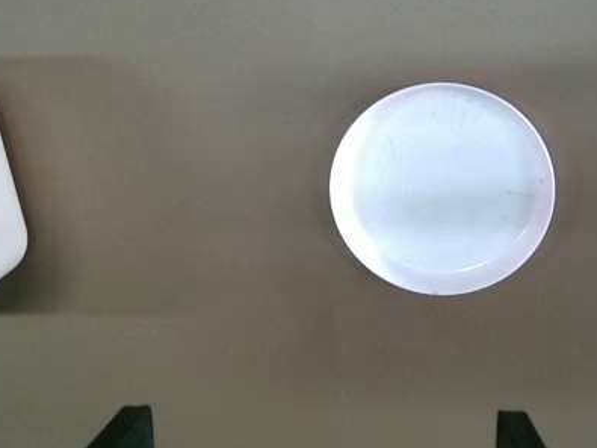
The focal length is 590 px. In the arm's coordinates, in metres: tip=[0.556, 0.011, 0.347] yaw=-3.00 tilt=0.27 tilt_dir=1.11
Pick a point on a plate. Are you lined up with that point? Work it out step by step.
Plate: at (442, 179)
Where the gripper would land: (415, 146)
Offset right in the picture ≈ 0.022 m
Offset up in the picture ≈ -0.027 m
Picture right, in the arm's axes = (cos(yaw), sin(yaw)) = (cos(-3.00), sin(-3.00)) = (-0.990, -0.141)
Picture up, in the arm's axes = (-sin(yaw), cos(yaw)) = (0.141, -0.990)
Move = offset right * picture right + offset up * picture up = 0.022 * (-0.990, -0.141) + (-0.027) * (0.141, -0.990) = (-0.026, 0.024) m
New position = tip + move = (0.556, 0.011) + (-0.026, 0.024) = (0.530, 0.035) m
Length of the move = sqrt((-0.026)^2 + 0.024^2) = 0.035 m
Lined up (within 0.02 m)? 0.035 >= 0.02, so no
